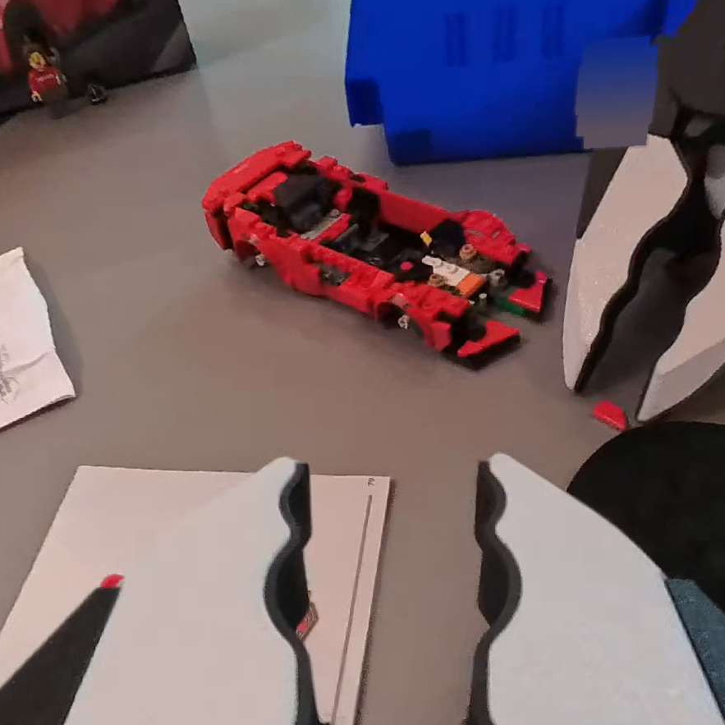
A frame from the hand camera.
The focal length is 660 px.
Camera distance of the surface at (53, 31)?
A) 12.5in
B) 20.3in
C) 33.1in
B
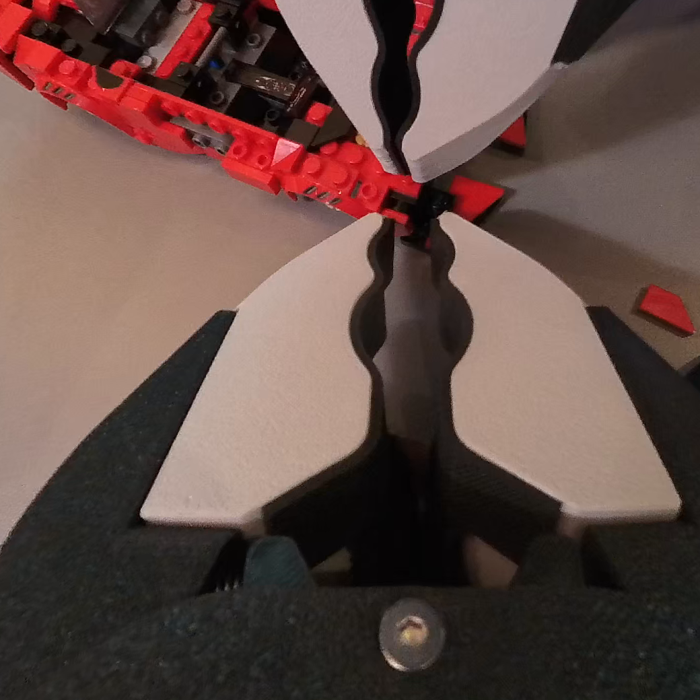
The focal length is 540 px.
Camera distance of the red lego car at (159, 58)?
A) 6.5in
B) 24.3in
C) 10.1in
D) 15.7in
A
